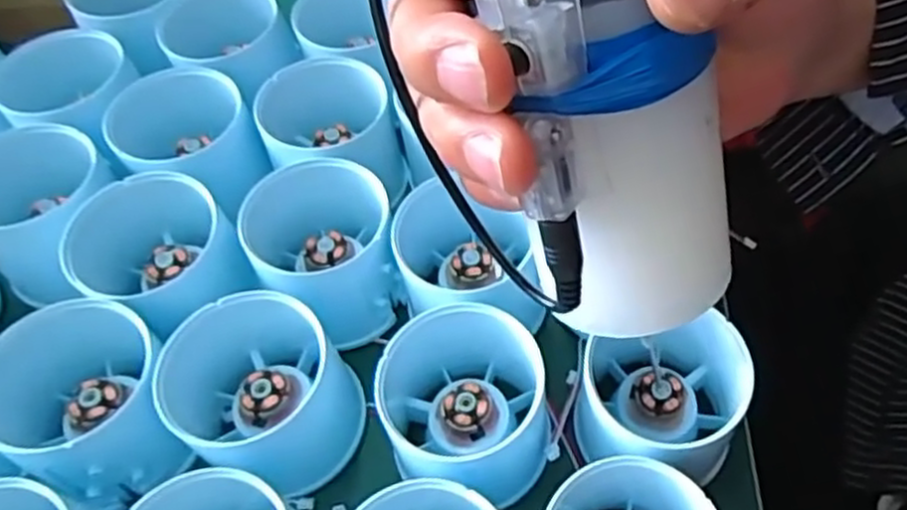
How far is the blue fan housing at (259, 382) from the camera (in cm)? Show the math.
Edge pixels: (187, 320), (340, 474)
True span ≈ 7.3 cm
Apparent span = √((340 - 187)² + (474 - 320)²) = 217 px
Focal length ≈ 750 px
Distance from the camera = focal length · true span / apparent span = 750 · 7.3 / 217 = 25.2 cm
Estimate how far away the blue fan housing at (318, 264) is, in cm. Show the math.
Edge pixels: (339, 160), (339, 350)
True span ≈ 7.1 cm
Apparent span = 350 - 160 = 190 px
Distance from the camera = focal length · true span / apparent span = 750 · 7.1 / 190 = 28.0 cm
